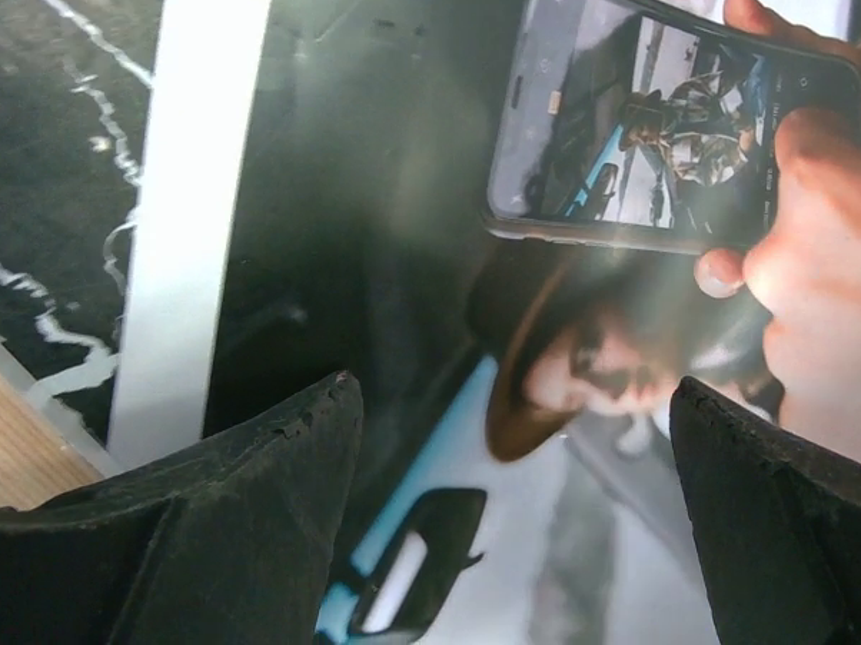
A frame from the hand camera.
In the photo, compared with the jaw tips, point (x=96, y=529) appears lower.
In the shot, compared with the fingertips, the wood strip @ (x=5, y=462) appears lower.
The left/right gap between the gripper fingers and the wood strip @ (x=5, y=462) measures 9 centimeters left.
